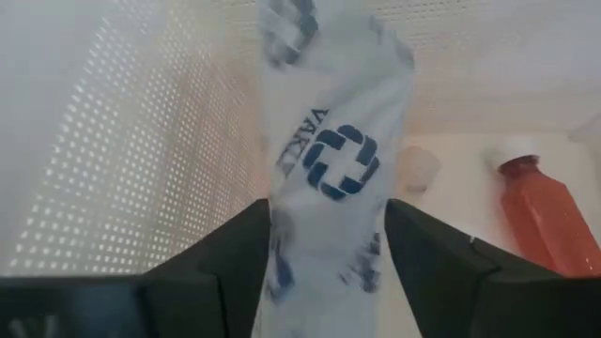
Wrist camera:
Question: Please say if the small red bottle at column 539, row 211 is on the left or right of the tool.
Answer: right

Question: How far forward of the tool tip is the small red bottle at column 539, row 211, along the tool axis in inches?
Answer: 4.0

